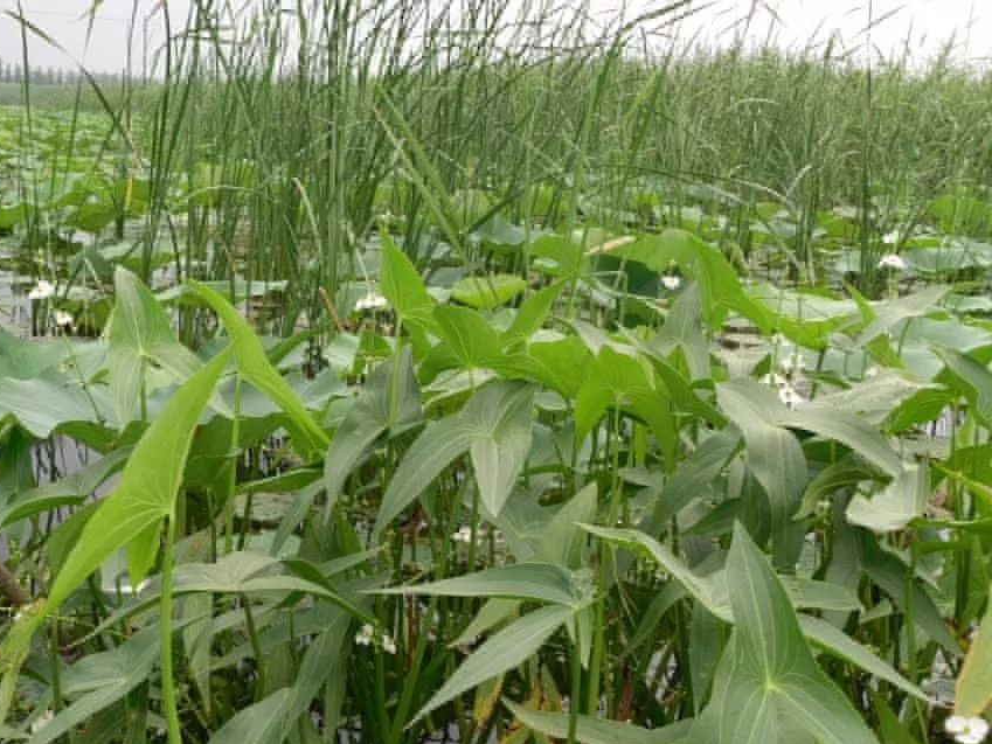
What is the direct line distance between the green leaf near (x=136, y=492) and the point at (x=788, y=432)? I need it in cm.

Approximately 67.3 cm

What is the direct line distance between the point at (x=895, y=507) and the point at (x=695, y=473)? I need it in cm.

Approximately 21.1 cm

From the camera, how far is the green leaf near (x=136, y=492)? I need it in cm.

Approximately 140.5 cm

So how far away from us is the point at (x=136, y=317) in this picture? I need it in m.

Approximately 1.937 m

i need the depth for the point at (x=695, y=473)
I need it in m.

Approximately 1.850 m

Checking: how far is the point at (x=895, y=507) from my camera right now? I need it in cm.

Approximately 173.1 cm

